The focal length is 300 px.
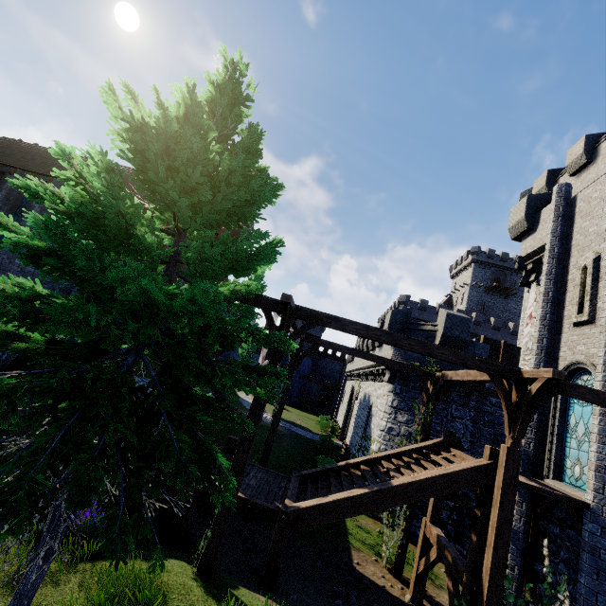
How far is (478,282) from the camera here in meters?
57.9

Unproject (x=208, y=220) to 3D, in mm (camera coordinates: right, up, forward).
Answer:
(-1562, 1374, 5023)

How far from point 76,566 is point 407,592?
10.6 metres

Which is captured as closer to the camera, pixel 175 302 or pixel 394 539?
pixel 175 302

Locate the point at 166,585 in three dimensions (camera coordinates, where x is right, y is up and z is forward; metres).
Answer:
(-2.74, -5.66, 6.06)

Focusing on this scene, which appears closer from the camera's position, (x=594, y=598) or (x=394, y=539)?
(x=594, y=598)

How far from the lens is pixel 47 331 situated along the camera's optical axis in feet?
15.5

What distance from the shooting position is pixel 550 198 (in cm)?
1470

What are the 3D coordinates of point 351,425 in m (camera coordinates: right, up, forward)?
(4.78, -12.01, 29.67)

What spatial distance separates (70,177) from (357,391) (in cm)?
3205

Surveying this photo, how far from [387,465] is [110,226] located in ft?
35.0

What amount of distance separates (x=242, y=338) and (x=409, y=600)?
11406 millimetres

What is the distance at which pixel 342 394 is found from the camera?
4900cm

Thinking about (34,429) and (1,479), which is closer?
(34,429)

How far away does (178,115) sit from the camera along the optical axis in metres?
4.79

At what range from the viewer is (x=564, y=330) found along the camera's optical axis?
11.3m

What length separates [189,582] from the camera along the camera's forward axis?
633cm

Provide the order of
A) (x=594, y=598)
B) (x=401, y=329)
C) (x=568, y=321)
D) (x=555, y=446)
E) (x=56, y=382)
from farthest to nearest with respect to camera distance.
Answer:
(x=401, y=329) → (x=568, y=321) → (x=555, y=446) → (x=594, y=598) → (x=56, y=382)

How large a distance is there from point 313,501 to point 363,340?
81.6 feet

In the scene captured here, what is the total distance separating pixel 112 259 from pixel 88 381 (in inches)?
67.6

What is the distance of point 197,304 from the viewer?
3.92 m

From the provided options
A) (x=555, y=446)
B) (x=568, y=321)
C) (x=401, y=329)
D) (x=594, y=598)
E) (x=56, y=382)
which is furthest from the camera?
(x=401, y=329)

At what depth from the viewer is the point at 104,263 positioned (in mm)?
3609
